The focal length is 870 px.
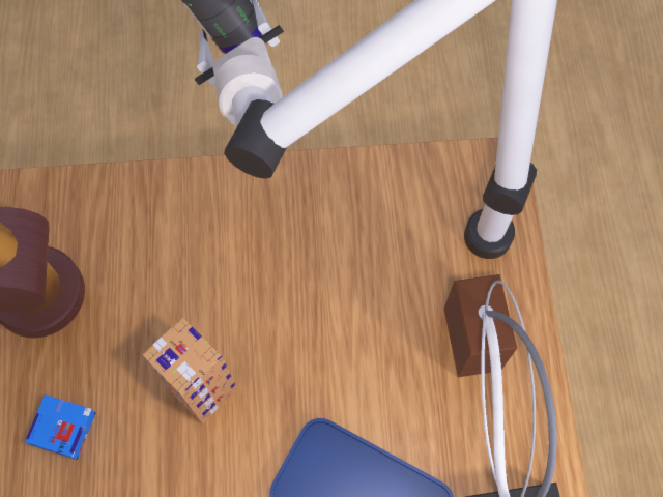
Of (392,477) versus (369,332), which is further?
(369,332)

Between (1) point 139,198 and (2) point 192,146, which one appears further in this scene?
(2) point 192,146

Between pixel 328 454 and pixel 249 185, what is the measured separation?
0.443m

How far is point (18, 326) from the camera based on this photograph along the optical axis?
127.1 centimetres

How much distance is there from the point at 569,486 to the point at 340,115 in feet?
3.968

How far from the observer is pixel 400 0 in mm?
2310

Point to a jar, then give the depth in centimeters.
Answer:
(226, 21), 107.8 centimeters

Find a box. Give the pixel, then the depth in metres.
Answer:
[192,370], 1.084 metres

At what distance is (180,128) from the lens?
2166 millimetres

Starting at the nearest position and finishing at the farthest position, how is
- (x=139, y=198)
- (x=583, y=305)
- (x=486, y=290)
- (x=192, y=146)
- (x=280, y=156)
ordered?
(x=280, y=156), (x=486, y=290), (x=139, y=198), (x=583, y=305), (x=192, y=146)

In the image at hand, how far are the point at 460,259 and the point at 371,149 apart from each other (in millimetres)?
235

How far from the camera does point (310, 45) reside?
2258mm

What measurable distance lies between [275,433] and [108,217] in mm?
434

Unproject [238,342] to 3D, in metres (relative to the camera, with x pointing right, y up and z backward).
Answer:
(-0.138, -0.140, -1.298)

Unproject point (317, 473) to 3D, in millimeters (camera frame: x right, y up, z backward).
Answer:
(-20, -317, -1223)

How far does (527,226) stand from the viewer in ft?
4.484

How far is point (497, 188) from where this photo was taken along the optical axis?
115.7cm

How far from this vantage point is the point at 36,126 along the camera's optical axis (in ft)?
7.117

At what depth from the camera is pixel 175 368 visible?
1085 mm
